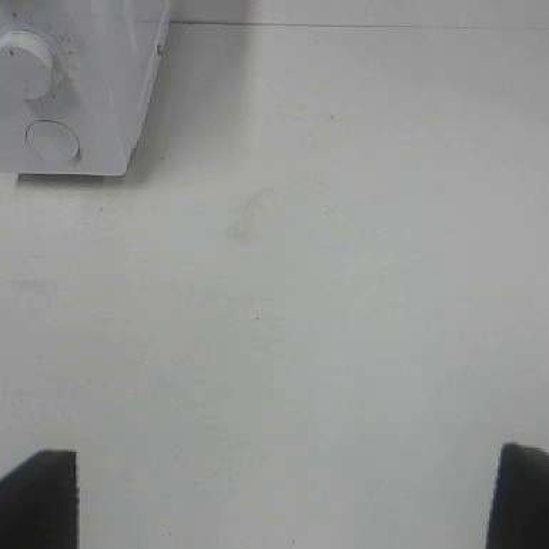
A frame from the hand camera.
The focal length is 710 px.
Tell me how the hand must move, in its own frame, to be at the microwave at (44,86). Give it in inches.
=> Left by 5.5 inches, up by 1.8 inches, forward by 14.2 inches.
